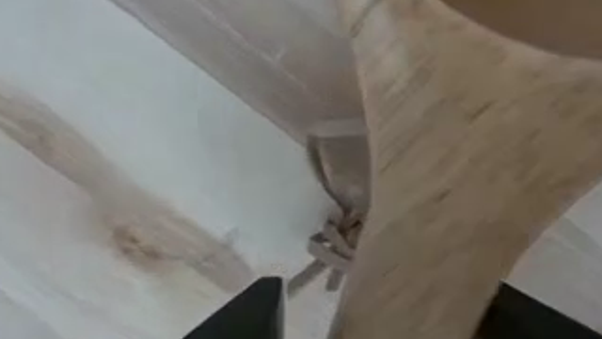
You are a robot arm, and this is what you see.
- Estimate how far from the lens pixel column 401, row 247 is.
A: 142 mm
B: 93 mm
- B
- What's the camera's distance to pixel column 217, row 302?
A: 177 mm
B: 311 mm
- A
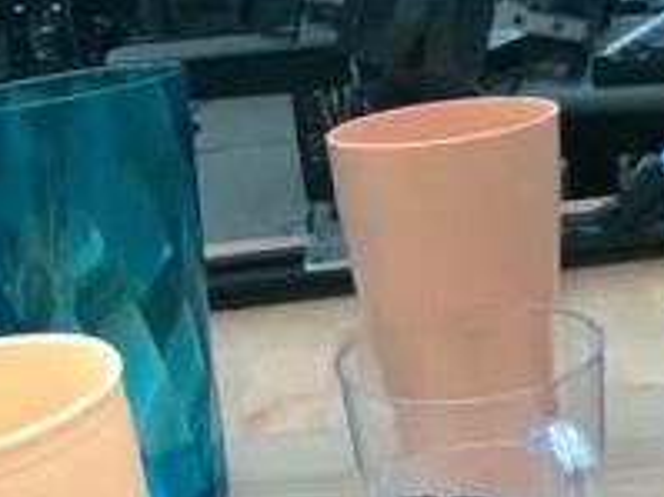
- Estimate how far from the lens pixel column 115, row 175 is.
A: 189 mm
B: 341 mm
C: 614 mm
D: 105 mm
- B
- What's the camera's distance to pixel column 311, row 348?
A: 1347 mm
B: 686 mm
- B
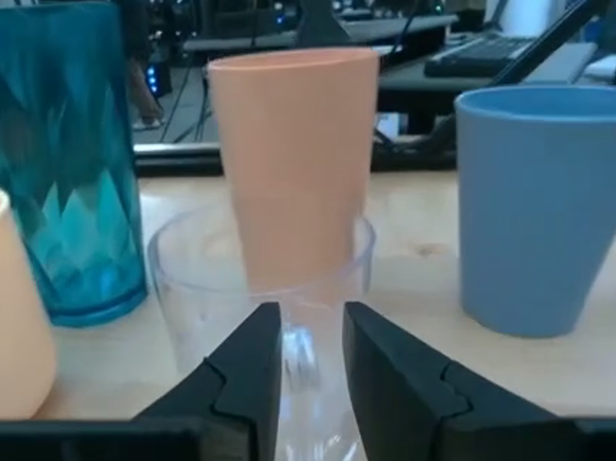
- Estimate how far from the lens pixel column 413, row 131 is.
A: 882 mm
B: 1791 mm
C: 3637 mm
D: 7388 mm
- A
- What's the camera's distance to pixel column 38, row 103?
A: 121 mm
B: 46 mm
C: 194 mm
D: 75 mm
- C
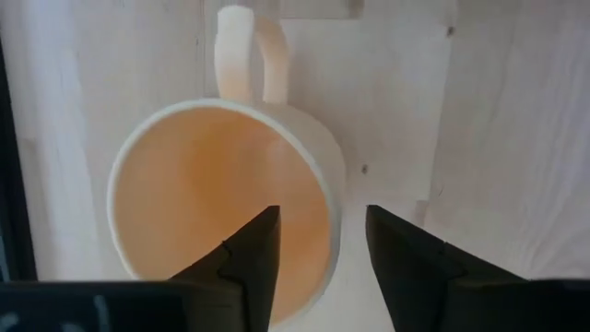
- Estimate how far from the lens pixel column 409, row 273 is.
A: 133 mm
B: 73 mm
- B
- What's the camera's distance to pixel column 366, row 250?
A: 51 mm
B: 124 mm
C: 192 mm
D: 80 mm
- C
